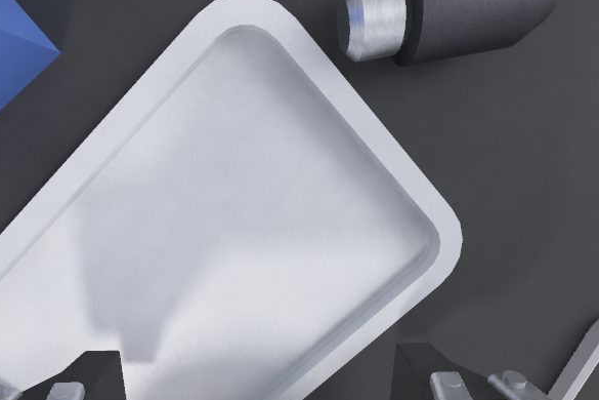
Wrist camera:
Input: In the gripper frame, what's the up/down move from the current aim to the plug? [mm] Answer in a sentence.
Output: Nudge it 91 mm up.
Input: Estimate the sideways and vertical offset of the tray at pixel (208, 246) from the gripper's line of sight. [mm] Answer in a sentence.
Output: Shift 15 mm left and 36 mm up.
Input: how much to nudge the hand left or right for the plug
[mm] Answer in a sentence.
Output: I'd say 38 mm right.
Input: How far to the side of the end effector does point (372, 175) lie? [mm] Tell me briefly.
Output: 33 mm right, approximately.
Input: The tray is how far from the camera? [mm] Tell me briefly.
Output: 107 mm or so.
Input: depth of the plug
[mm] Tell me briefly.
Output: Maybe 78 mm.
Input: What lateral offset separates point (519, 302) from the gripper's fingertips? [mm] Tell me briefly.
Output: From here, 87 mm right.
